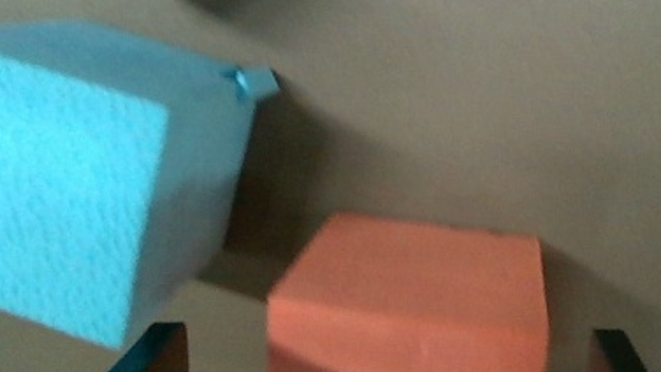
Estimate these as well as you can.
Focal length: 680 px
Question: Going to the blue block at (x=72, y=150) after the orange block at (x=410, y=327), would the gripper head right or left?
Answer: Left

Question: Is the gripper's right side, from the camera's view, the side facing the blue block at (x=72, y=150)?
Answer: No

